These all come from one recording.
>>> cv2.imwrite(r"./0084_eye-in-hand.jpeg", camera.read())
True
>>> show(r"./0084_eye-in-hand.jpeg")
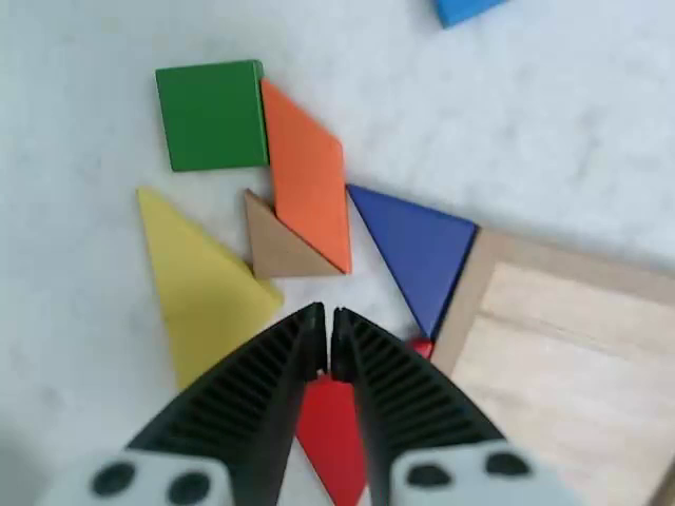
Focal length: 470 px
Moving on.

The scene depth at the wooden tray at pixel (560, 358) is 0.18 m.
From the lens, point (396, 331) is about 0.18 m away.
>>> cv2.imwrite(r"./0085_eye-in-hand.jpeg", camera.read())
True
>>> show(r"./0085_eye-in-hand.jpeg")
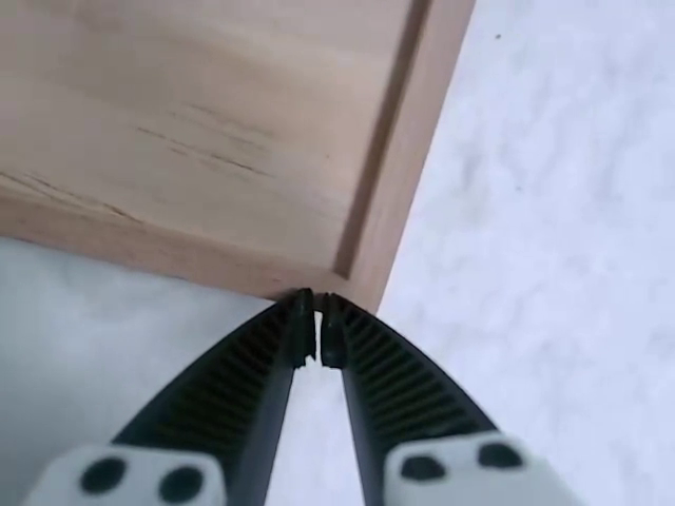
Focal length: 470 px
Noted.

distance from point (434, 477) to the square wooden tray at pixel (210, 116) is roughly 0.09 m
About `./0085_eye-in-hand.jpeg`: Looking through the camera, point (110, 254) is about 0.12 m away.
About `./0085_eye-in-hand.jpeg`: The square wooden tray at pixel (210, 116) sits 0.12 m from the camera.
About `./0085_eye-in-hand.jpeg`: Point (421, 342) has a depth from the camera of 0.13 m.
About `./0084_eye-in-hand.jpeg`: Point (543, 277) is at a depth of 0.17 m.
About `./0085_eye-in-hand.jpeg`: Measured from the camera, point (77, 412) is 0.13 m away.
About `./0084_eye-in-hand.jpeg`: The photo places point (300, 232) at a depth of 0.17 m.
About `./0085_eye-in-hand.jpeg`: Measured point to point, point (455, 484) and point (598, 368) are 0.09 m apart.
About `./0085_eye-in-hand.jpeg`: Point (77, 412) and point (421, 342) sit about 0.10 m from each other.
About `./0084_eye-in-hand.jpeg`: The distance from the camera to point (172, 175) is 0.16 m.
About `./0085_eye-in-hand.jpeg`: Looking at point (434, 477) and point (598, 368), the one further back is point (598, 368).
